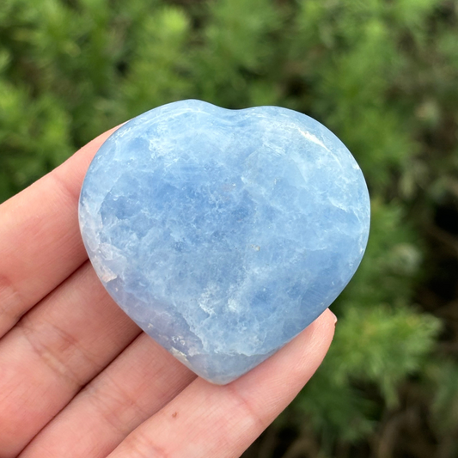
width check, the heart-shaped crystal vs 10 centimeters: is it wider No
Depth of the heart-shaped crystal from the viewer? Tell me briefly. 15.4 centimeters or so.
